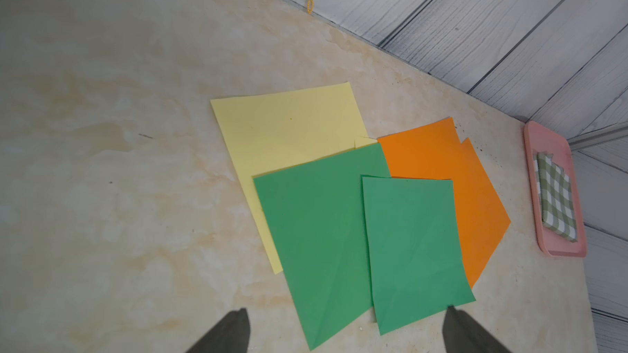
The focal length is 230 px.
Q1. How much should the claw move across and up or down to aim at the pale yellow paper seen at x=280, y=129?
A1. Left 7.2 centimeters / up 1.6 centimeters.

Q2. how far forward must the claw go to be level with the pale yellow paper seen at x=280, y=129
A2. 21.8 centimeters.

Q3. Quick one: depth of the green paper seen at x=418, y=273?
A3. 33.7 centimeters.

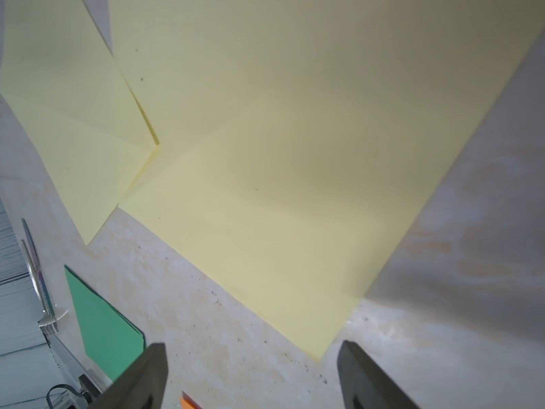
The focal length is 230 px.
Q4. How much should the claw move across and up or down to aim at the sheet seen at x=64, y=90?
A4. Left 16.5 centimeters / up 9.0 centimeters.

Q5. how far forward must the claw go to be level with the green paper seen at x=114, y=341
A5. 15.6 centimeters.

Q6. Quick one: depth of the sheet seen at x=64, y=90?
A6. 19.6 centimeters.

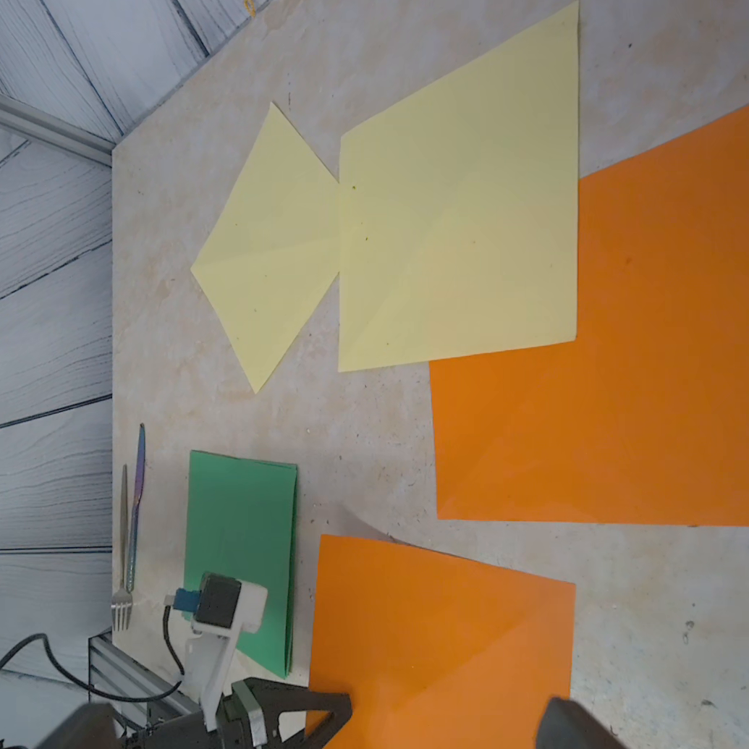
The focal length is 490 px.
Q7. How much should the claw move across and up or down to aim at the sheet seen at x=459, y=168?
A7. Right 8.7 centimeters / up 8.9 centimeters.

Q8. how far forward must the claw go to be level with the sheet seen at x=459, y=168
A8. 32.4 centimeters.

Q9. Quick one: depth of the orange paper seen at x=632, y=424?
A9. 27.2 centimeters.

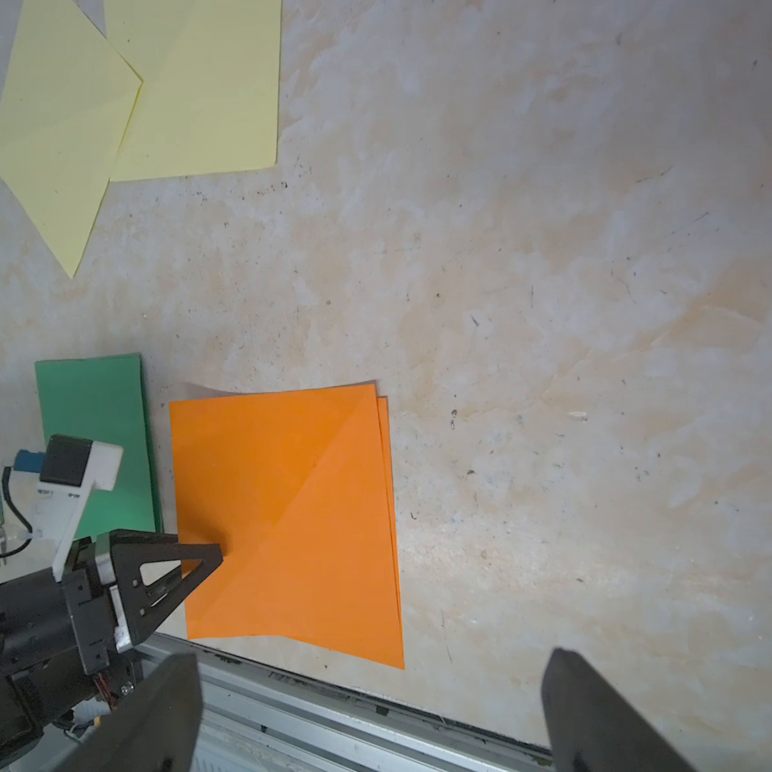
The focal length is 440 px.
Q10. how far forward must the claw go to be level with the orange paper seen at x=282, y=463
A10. 23.2 centimeters.

